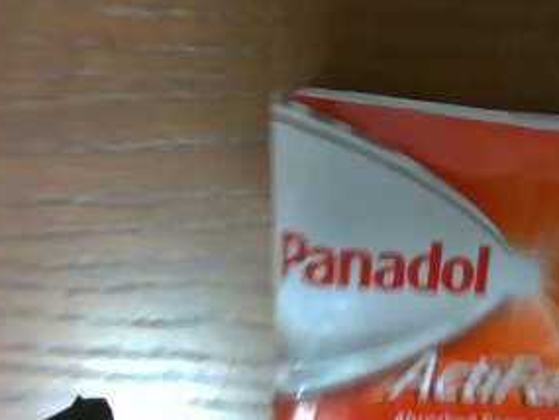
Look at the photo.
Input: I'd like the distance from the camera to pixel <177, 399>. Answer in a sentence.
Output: Pixel <177, 399> sits about 6.3 inches away.
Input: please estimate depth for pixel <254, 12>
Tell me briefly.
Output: Maybe 5.5 inches.
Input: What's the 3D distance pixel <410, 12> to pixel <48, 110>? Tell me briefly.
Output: Roughly 3.2 inches in a straight line.
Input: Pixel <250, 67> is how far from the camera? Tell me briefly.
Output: 5.6 inches from the camera.
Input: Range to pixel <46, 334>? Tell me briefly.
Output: About 6.3 inches from the camera.
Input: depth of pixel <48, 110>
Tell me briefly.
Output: About 5.9 inches.
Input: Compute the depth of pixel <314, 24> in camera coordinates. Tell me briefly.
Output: About 5.4 inches from the camera.
